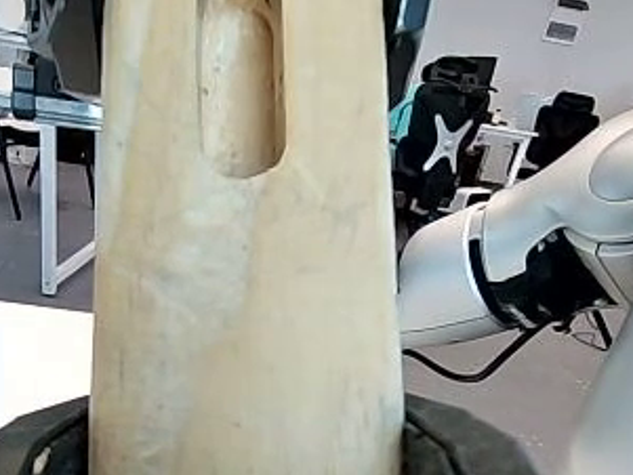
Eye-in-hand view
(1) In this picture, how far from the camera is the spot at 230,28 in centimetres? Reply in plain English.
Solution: Relative to the camera, the spot at 230,28 sits at a depth of 9.8 centimeters.
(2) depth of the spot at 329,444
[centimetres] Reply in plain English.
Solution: The spot at 329,444 lies at roughly 7.5 centimeters from the camera.
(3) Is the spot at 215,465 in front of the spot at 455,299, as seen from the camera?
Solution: yes
